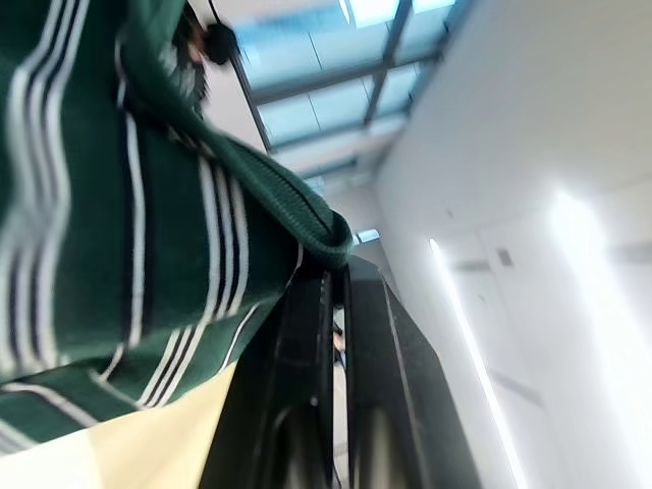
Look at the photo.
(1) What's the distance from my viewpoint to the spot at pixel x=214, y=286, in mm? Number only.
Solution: 80
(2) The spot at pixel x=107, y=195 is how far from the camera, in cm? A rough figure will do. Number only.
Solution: 8
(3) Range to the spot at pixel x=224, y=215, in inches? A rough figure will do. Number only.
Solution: 3
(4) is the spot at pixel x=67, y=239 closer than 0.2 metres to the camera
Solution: Yes
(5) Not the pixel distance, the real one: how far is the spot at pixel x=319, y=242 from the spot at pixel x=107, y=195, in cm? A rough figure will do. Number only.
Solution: 6
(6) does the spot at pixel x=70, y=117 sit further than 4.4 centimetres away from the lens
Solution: Yes
